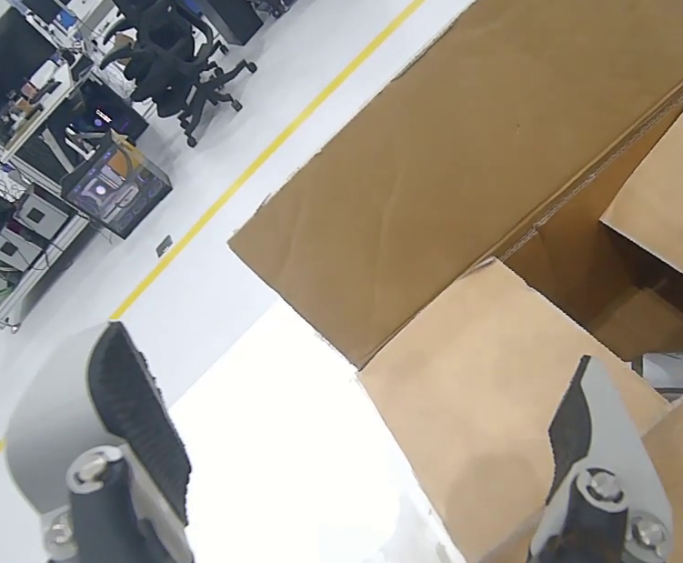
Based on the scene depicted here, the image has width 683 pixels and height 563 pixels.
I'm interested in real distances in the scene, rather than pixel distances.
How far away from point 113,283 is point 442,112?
275.9 centimetres

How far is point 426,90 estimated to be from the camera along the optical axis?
0.881 feet

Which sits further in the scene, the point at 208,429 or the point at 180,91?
the point at 180,91

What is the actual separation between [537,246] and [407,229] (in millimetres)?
99

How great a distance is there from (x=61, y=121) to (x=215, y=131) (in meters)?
0.998

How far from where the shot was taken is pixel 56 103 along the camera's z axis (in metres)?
2.708

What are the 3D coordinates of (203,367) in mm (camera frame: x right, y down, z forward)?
(-554, 344, 1727)

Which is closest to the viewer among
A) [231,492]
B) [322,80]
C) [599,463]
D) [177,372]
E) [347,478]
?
[599,463]

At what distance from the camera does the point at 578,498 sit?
74 mm

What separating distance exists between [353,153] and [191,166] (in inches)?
112.04

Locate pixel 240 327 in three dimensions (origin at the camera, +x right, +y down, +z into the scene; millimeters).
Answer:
(-400, 184, 1733)

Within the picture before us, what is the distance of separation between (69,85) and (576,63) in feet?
10.672

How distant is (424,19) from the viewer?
2.209 metres

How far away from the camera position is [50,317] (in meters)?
2.934

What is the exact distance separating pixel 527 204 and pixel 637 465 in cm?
23.9

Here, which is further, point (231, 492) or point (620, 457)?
point (231, 492)

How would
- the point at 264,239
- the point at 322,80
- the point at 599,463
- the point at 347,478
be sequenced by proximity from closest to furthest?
the point at 599,463
the point at 264,239
the point at 347,478
the point at 322,80

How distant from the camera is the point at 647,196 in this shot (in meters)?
0.278

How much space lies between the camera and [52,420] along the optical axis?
0.274ft

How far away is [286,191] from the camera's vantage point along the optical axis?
0.873ft

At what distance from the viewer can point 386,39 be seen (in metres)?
2.302

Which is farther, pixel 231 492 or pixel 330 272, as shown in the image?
pixel 231 492

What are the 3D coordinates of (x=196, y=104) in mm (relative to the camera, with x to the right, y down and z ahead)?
(-966, -1179, 3075)
